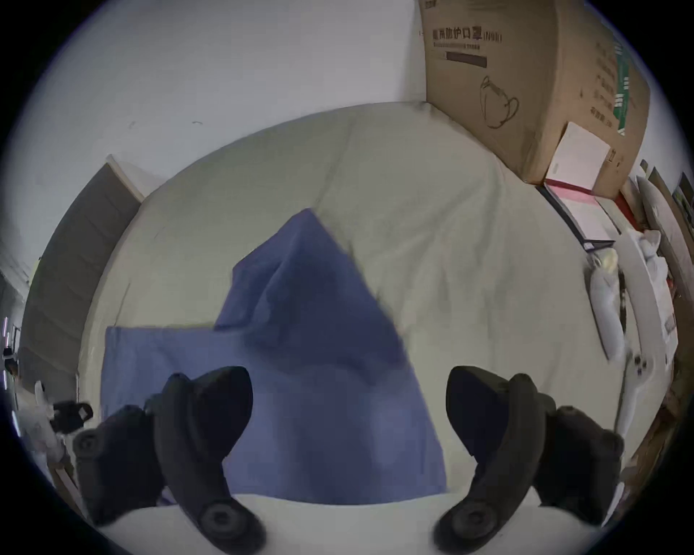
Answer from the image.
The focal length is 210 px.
### Which one's further back, the spot at pixel column 415, row 321 or the spot at pixel column 449, row 117?
spot at pixel column 449, row 117

### So which is further, the spot at pixel column 404, row 184 or the spot at pixel column 468, row 306?
spot at pixel column 404, row 184

### Quick one: depth of the spot at pixel column 390, row 434 in millimeters?
141

### How far back from the lens is the spot at pixel column 416, row 332 in millimeters?
183

### The spot at pixel column 488, row 160 is how far from the camera in millimeters?
308

